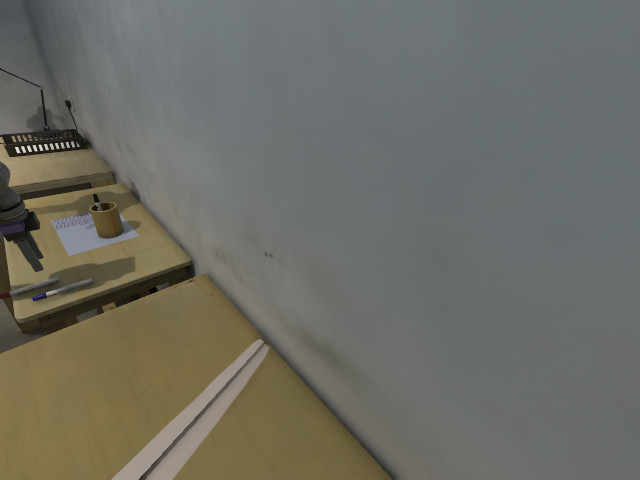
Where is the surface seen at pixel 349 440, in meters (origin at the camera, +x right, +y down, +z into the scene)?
(0.055, 0.371, 0.591)

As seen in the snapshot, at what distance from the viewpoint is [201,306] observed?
861 mm

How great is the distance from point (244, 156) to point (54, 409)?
23.47 inches

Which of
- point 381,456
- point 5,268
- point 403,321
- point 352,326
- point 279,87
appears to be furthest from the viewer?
point 5,268

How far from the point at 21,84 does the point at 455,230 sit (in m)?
3.192

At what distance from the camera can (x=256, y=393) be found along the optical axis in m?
0.658

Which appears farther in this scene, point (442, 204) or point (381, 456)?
point (381, 456)

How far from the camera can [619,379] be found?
257 millimetres

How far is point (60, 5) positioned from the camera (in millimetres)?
1386

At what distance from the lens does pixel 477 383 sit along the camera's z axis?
361mm

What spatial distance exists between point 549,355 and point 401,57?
1.026ft

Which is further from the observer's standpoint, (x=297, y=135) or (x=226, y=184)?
(x=226, y=184)

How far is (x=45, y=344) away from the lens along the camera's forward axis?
0.725m

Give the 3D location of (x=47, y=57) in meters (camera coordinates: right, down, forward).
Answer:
(-1.862, -1.247, 2.186)

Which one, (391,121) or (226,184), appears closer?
(391,121)

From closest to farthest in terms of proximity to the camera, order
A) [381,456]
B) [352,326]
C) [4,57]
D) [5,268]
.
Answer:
[352,326] < [381,456] < [5,268] < [4,57]

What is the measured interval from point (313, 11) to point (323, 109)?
0.107 metres

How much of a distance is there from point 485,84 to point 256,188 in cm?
42.2

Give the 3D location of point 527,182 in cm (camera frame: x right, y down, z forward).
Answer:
(17.1, -4.7, 26.4)

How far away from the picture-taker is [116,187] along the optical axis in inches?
58.46

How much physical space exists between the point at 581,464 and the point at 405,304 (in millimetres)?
216

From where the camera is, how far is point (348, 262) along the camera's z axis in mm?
465

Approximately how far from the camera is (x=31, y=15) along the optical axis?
2150mm
